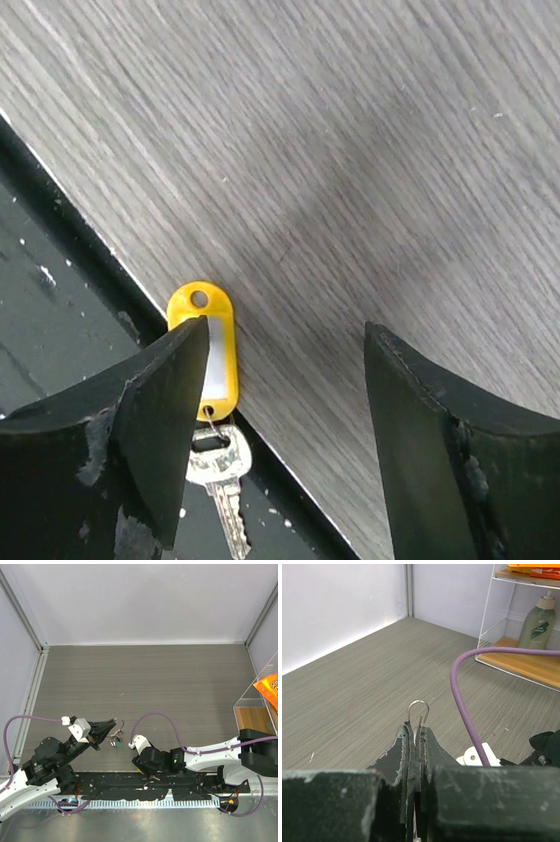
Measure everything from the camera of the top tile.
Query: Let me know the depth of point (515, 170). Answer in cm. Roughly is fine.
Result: The photo places point (515, 170) at a depth of 14 centimetres.
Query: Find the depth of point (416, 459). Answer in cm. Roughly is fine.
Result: Judging by eye, point (416, 459) is 9 centimetres from the camera.
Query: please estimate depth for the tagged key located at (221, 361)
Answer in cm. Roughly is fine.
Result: Relative to the camera, the tagged key located at (221, 361) sits at a depth of 15 centimetres.
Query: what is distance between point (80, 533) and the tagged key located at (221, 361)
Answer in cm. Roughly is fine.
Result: A string stretched from point (80, 533) to the tagged key located at (221, 361) would measure 9 centimetres.
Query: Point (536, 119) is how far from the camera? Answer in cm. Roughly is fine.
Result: Measured from the camera, point (536, 119) is 14 centimetres away.
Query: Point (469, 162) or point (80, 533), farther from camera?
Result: Of the two, point (469, 162) and point (80, 533), the farther is point (469, 162).
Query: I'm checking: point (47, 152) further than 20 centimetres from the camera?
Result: no
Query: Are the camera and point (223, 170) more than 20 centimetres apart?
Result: no
